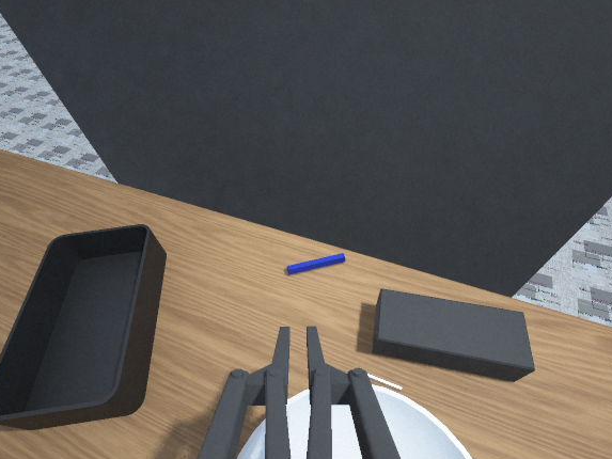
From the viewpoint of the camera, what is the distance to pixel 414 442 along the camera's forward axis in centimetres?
20.4

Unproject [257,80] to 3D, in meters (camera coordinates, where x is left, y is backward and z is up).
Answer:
(0.087, -0.585, 0.269)

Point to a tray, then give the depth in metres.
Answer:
(81,333), 0.273 metres

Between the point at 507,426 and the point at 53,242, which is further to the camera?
the point at 53,242

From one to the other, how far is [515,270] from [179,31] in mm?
812

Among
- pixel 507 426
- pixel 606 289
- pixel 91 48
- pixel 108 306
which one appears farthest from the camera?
pixel 606 289

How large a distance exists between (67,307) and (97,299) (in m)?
0.03

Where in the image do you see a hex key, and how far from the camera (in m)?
(385, 382), 0.239 m

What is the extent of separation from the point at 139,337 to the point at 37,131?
1.96 meters

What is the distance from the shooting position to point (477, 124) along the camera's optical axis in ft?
1.64

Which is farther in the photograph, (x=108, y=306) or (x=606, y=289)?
(x=606, y=289)

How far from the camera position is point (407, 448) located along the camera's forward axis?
206 mm

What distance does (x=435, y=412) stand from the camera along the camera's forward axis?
9.01 inches

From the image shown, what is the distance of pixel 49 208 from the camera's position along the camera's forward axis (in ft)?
1.22

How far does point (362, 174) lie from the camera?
66.1 centimetres

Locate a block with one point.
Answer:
(452, 335)

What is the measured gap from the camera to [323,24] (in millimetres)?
473

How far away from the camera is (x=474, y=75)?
1.480ft

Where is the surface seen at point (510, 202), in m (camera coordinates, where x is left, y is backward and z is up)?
(-0.361, -0.582, 0.048)

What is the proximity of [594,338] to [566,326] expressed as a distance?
19 mm
